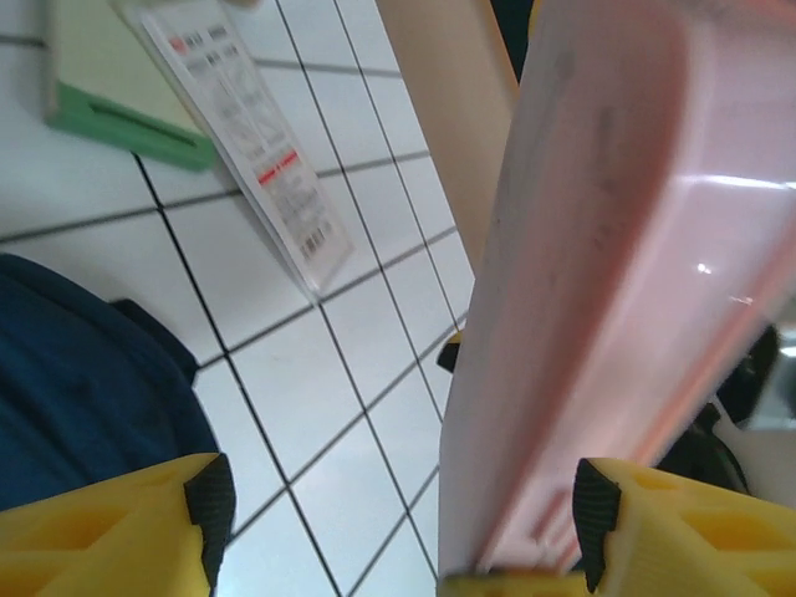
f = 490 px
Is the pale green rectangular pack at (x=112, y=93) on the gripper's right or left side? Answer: left
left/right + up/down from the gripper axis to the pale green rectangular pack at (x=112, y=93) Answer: 16.3 cm left, then 5.5 cm up
